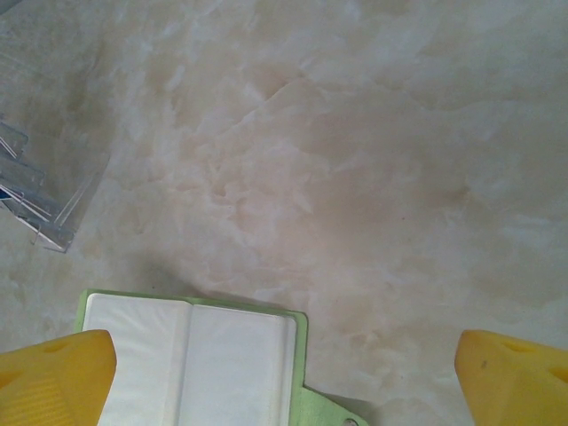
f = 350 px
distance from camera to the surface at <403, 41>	20 centimetres
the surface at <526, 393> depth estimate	7 centimetres
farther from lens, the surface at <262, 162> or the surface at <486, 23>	the surface at <262, 162>
